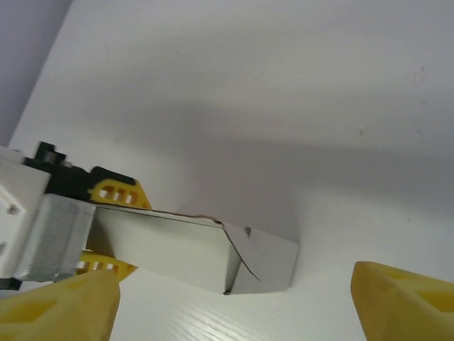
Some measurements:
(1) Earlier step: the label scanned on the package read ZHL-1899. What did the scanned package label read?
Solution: ZHL-1899
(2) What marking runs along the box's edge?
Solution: A thin, dark brown line runs along its edge.
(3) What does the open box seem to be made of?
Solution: It seems to be made of thin cardboard.
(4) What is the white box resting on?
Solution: A white surface
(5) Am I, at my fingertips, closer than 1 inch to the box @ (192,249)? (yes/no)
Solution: No
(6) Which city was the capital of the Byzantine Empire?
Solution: Constantinople was the capital of the Byzantine Empire.
